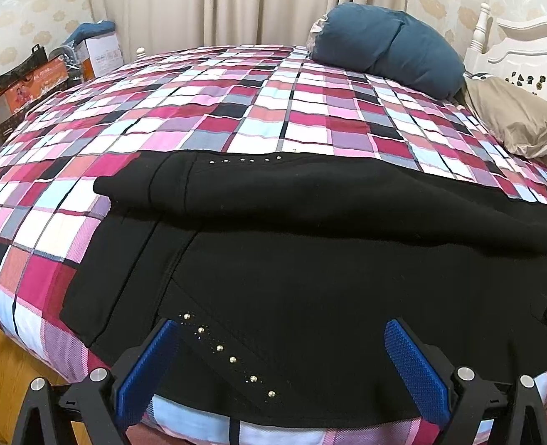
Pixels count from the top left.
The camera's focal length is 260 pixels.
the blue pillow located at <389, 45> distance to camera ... 60.3 cm
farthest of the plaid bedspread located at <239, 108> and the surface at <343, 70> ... the surface at <343, 70>
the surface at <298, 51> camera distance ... 94.7 cm
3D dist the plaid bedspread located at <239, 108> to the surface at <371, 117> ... 25.0 cm
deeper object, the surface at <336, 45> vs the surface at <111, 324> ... the surface at <336, 45>
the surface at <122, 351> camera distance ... 14.1 cm
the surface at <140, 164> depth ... 22.9 cm
